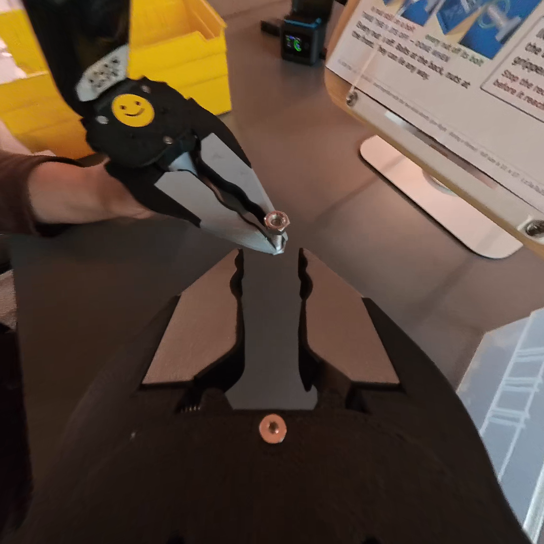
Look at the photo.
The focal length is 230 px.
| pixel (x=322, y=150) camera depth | 0.33 m |
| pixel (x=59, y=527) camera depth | 0.04 m |
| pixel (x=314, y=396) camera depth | 0.20 m |
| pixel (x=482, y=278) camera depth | 0.24 m |
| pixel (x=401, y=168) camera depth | 0.31 m |
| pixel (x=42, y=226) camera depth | 0.25 m |
